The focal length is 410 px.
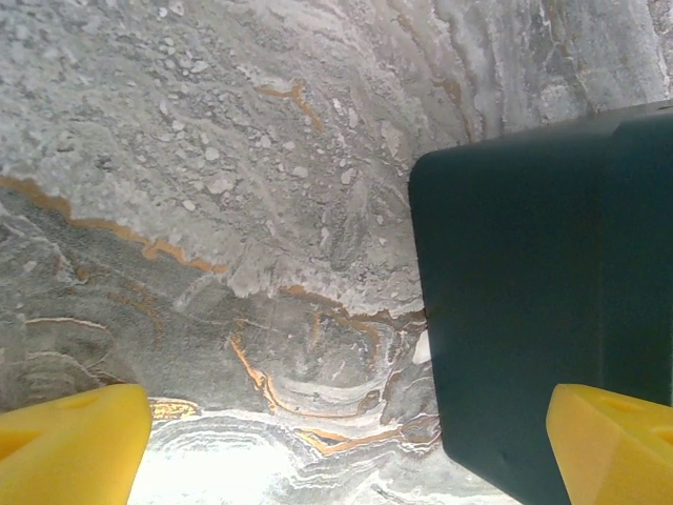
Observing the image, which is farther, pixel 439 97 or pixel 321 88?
pixel 439 97

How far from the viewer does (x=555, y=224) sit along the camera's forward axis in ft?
0.31

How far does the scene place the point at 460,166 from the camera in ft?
0.39

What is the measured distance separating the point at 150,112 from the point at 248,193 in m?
0.03

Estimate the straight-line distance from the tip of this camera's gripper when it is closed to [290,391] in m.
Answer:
0.03

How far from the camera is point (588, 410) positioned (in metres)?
0.08

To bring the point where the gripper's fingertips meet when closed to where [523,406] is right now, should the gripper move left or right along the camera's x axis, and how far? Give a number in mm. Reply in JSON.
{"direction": "right", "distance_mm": 50}

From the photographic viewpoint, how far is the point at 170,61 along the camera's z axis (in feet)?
0.30

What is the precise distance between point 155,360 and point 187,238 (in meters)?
0.03

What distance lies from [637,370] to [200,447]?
10.5cm

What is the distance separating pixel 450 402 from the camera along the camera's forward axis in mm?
148

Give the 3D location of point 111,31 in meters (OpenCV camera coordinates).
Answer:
(-0.048, -0.046, 0.084)

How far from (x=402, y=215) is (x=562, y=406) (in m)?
0.07

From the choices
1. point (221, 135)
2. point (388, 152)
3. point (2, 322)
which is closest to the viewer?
point (2, 322)

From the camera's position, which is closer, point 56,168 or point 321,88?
point 56,168

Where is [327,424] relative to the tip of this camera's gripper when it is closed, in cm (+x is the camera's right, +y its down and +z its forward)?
(-0.6, 1.8, 3.5)

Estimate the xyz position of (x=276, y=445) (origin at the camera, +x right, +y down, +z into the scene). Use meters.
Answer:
(-0.019, 0.055, 0.118)

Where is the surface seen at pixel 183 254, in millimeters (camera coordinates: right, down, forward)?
(-37, 0, 98)

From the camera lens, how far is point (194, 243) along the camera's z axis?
99 mm

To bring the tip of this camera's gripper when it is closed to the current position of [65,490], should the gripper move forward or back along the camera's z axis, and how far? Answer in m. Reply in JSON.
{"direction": "back", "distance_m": 0.025}

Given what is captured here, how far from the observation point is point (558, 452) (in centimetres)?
8.9

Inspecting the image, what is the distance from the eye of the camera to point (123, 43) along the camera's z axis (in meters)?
0.09

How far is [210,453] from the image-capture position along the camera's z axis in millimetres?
107

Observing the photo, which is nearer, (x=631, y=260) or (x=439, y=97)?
(x=631, y=260)

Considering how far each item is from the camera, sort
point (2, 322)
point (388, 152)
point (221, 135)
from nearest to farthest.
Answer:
point (2, 322) < point (221, 135) < point (388, 152)

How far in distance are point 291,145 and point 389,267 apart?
0.167 ft

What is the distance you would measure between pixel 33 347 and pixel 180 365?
1.19 inches
